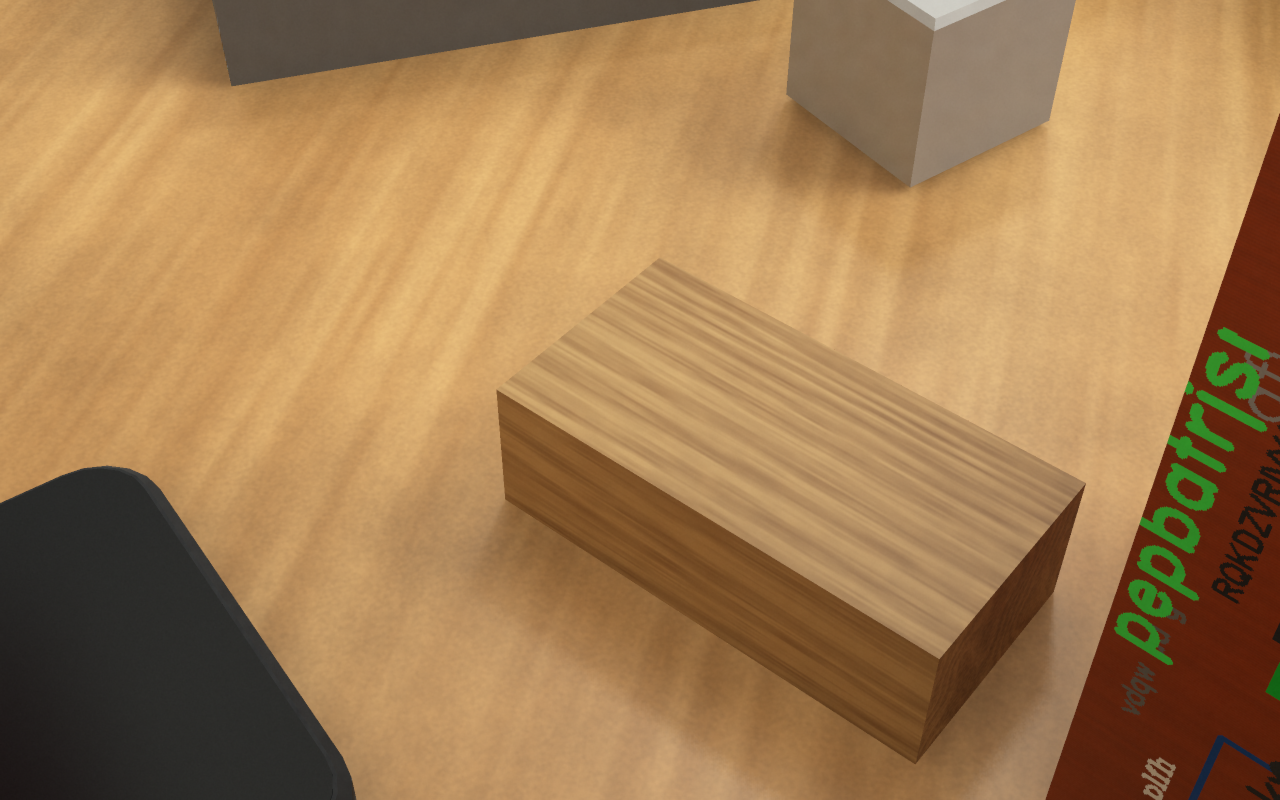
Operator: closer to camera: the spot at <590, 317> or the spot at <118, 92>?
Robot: the spot at <590, 317>
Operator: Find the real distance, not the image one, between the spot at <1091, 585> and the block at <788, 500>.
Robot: 4.7 centimetres
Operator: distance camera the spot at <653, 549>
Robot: 21.0 centimetres
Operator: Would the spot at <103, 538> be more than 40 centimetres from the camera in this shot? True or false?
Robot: false
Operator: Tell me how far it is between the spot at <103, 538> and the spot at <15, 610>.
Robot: 1.4 centimetres
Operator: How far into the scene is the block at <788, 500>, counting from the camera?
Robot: 20.0 centimetres
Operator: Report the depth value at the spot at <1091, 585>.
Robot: 21.8 centimetres
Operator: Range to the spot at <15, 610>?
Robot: 20.4 centimetres
